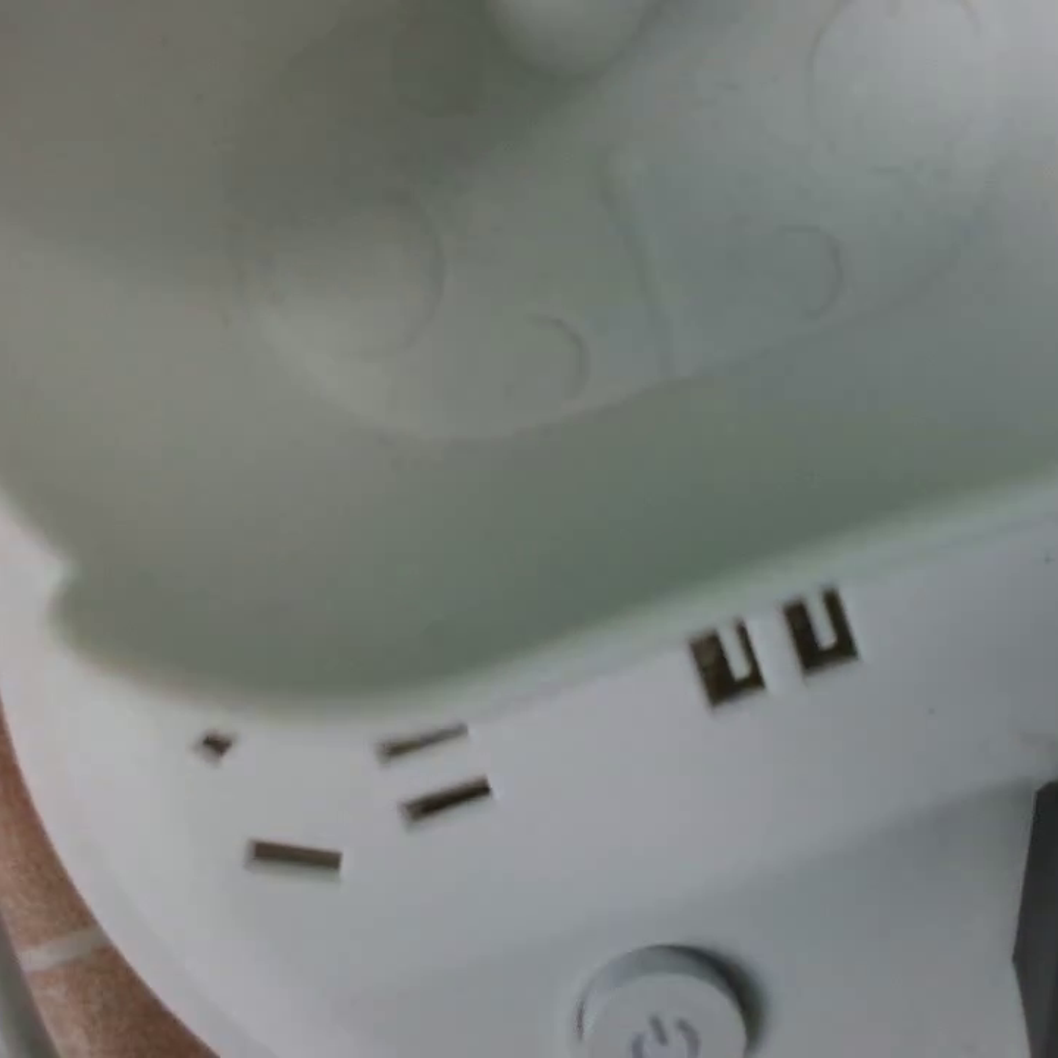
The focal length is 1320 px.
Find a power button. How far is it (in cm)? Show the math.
Position in the image: (661, 1016)
Opposite edges: (578, 1002), (742, 1002)
Span in the image = 742 - 578 = 164 px
Real span ≈ 1.5 cm
Depth = focal length × real span / span in the image = 1320 × 1.5 / 164 = 12.1 cm
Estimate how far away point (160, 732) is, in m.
0.115
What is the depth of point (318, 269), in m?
0.110
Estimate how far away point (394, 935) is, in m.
0.121
